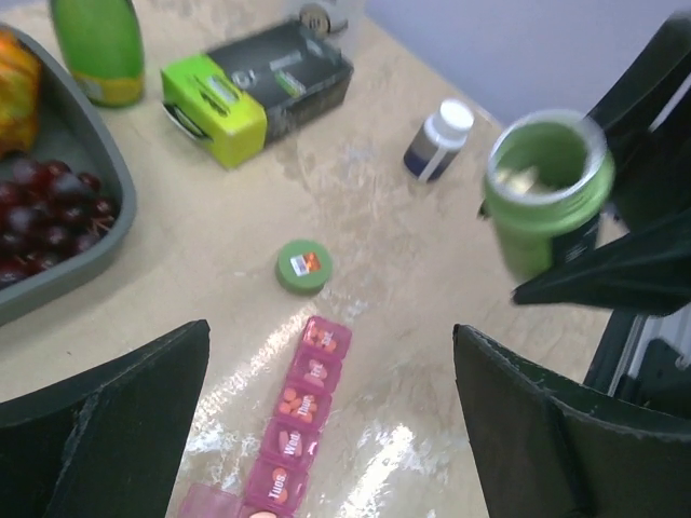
Operator: What's the grasp width for the green cap? (in mm) Answer in JSON.
Robot: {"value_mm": 51}
Operator: I want to know how far the green bottle at pixel column 97, row 31 is from the camera. (in mm) Answer in JSON.
Robot: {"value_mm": 348}
Operator: What is the distance between the camera and the fruit tray at pixel column 76, row 137? (in mm) Answer in JSON.
Robot: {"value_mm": 367}
